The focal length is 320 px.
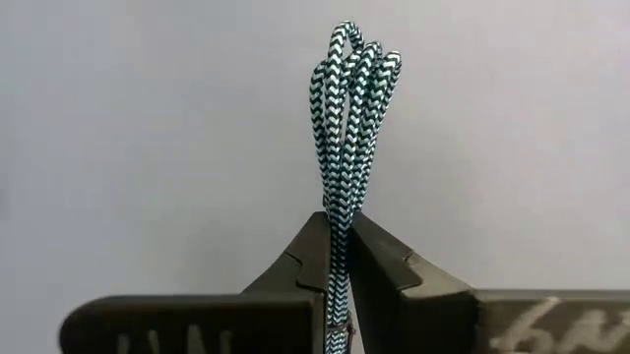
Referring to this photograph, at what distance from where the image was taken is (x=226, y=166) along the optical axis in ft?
0.54

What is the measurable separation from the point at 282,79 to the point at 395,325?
13.8 cm

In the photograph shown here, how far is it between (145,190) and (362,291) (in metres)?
0.13

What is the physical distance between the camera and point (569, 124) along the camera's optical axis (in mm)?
160

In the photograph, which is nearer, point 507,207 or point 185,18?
point 507,207

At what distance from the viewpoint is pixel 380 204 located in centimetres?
15.9

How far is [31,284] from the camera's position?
16.2 centimetres

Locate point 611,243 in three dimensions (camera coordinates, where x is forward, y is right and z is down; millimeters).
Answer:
(153, 144, 34)

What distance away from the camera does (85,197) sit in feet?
0.55

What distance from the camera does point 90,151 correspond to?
0.556ft

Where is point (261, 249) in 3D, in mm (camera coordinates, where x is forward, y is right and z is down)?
(159, -26, 38)

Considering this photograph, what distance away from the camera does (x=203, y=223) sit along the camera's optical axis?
16.1cm

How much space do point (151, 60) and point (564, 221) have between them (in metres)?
0.23

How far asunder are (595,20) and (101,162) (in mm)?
271

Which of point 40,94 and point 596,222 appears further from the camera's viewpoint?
point 40,94

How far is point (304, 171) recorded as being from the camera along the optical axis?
0.533ft

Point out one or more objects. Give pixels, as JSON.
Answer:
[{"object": "teal cable", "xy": [351, 118]}]
